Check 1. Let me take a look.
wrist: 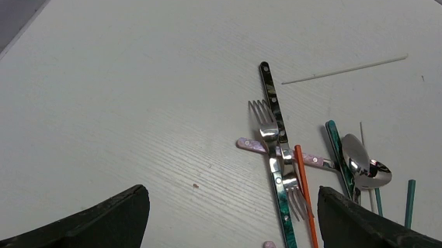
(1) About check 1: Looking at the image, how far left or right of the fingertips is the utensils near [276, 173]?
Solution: About 0.046 meters to the right, I think.
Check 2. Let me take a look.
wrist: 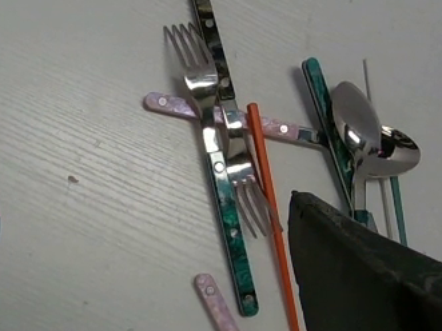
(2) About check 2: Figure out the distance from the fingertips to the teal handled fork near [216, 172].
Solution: 0.213 meters.
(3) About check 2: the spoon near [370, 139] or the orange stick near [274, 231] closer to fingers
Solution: The orange stick — that one's closer.
